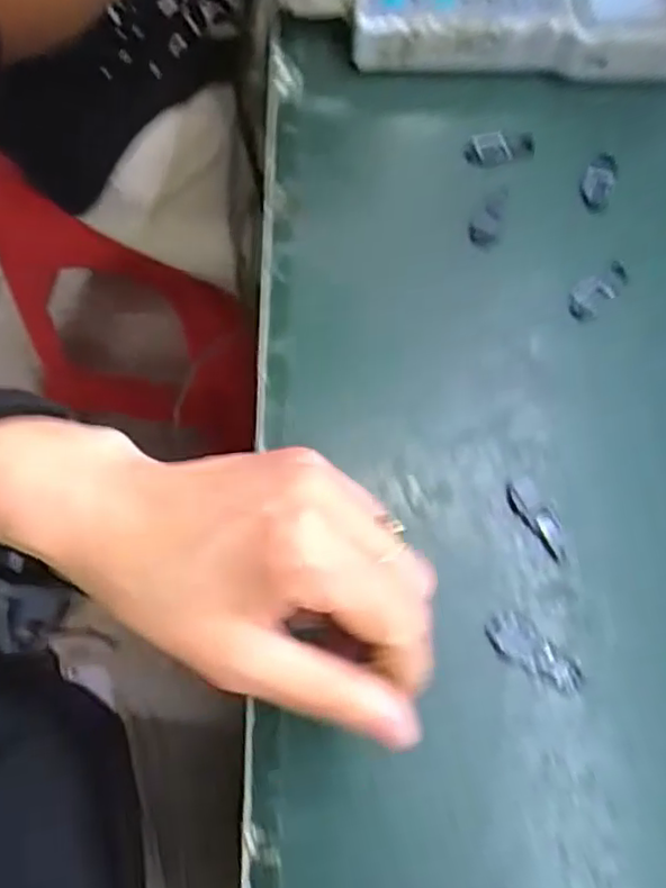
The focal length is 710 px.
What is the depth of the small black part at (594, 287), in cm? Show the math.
Endpoints: (569, 314), (624, 267)
Real span ≈ 3.7 cm
Span in the image = √((624 − 569)² + (314 − 267)²) = 72 px
Distance from the camera = focal length × real span / span in the image = 710 × 3.7 / 72 = 36.5 cm
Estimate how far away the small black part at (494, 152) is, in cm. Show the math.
Endpoints: (463, 154), (534, 143)
Real span ≈ 4.1 cm
Span in the image = √((534 − 463)² + (154 − 143)²) = 72 px
Distance from the camera = focal length × real span / span in the image = 710 × 4.1 / 72 = 40.4 cm
